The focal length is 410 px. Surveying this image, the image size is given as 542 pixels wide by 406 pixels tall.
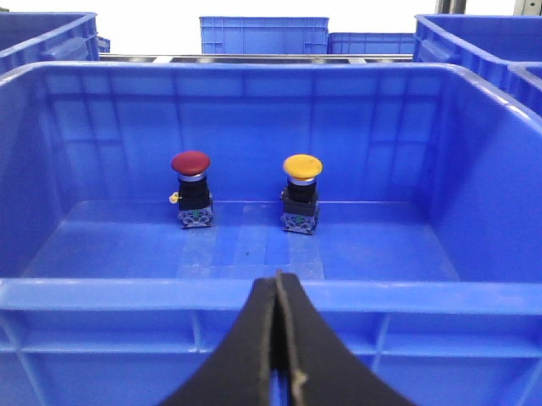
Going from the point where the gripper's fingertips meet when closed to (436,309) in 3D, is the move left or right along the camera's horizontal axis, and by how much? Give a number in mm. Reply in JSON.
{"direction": "right", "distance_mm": 54}

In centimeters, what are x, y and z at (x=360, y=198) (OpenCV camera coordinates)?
(9.7, 0.4, 46.6)

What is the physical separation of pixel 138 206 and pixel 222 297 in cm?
34.7

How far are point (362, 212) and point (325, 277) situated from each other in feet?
0.36

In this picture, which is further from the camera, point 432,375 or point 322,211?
point 322,211

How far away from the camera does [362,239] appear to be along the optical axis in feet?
1.36

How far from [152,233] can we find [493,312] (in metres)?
0.35

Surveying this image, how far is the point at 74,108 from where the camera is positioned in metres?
0.42

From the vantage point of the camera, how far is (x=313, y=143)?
0.43 m

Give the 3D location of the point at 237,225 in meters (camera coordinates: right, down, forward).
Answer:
(-0.039, 0.033, 0.435)

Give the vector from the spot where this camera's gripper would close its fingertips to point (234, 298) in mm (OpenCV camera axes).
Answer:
(-15, 4, 27)

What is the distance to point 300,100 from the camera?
0.41 meters

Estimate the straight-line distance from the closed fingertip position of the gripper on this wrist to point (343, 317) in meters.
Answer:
0.04

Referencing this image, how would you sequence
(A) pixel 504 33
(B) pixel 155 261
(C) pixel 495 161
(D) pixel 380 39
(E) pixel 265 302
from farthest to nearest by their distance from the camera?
(D) pixel 380 39 → (A) pixel 504 33 → (B) pixel 155 261 → (C) pixel 495 161 → (E) pixel 265 302

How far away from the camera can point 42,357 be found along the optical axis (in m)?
0.17

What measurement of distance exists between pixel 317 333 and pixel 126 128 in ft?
1.28

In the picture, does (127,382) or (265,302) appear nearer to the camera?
(265,302)

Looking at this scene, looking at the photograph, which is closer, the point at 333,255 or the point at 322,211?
the point at 333,255

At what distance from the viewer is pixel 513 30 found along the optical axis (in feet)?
2.12

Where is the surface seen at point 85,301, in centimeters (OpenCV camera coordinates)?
(-6.5, 3.7, 14.4)

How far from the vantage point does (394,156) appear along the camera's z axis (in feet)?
1.45

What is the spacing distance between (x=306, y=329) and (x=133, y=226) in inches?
15.05

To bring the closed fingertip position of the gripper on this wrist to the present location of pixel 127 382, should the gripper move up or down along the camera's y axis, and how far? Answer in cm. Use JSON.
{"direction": "down", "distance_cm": 4.8}

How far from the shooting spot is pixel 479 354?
0.16m

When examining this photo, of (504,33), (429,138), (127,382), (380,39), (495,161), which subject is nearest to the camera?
(127,382)

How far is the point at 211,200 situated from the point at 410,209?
217mm

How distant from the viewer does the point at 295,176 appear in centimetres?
38.7
